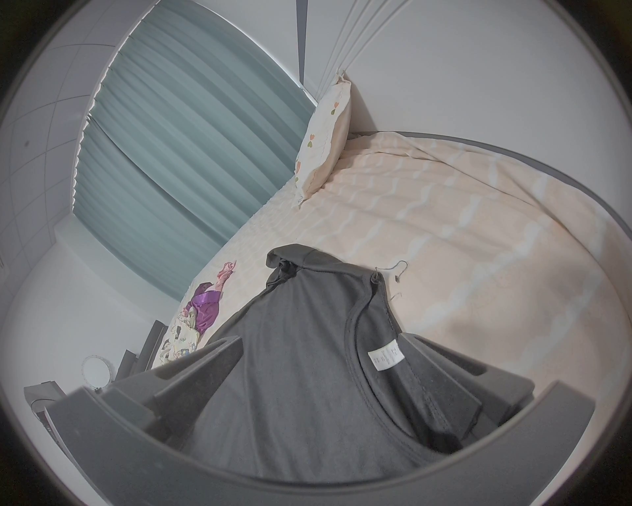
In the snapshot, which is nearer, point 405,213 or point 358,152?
point 405,213

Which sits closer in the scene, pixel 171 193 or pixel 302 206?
pixel 302 206

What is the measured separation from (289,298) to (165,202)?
1987 mm

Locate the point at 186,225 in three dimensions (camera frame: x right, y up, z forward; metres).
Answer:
(-1.403, 0.302, 1.584)

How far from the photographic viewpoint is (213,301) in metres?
0.54

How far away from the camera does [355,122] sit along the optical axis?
56.0 cm

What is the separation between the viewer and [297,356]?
0.20 meters

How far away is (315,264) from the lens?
26.5 cm

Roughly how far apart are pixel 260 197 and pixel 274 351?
1542mm

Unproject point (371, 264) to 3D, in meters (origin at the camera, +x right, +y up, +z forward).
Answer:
(0.075, -0.015, 0.223)

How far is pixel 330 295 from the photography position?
23.2cm

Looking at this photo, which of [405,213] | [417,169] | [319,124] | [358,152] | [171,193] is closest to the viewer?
[405,213]

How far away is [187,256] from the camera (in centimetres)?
183.2

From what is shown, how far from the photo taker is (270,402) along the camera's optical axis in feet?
0.56

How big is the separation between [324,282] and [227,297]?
0.42 metres

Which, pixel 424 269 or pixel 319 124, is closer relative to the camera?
pixel 424 269

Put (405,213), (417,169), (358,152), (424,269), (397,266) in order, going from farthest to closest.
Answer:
(358,152) > (417,169) > (405,213) > (397,266) > (424,269)

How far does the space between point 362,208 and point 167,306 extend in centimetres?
324.1

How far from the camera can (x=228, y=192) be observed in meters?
1.46

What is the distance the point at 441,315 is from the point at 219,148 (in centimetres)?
172.7

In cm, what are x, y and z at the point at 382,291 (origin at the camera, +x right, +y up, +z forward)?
(7.5, -4.3, 18.3)

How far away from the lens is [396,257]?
0.20 m

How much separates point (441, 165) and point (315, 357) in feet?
1.16
